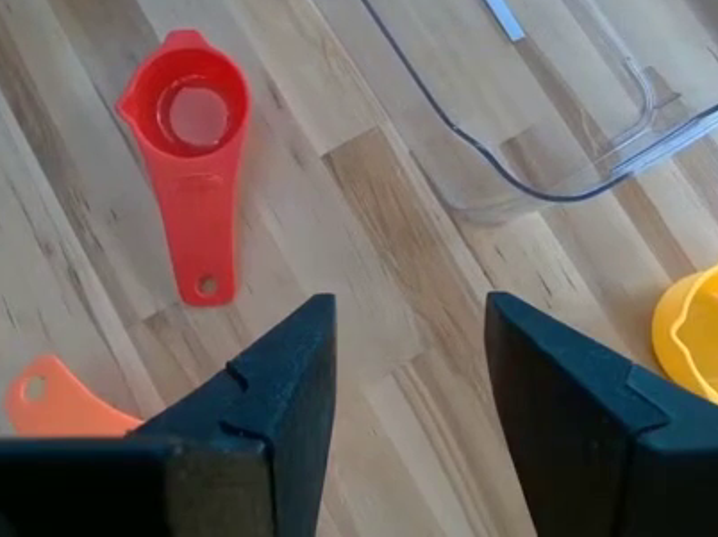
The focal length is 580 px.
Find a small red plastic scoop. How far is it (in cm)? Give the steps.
Location: (183, 106)
Edges: (164, 40), (233, 250)
Span in the image = √((233 - 164)² + (250 - 40)²) = 221 px
Actual span ≈ 11.2 cm
Depth = focal length · actual span / span in the image = 580 · 11.2 / 221 = 29.4 cm
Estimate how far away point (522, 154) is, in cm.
33.2
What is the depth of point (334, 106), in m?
0.329
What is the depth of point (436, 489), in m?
0.293
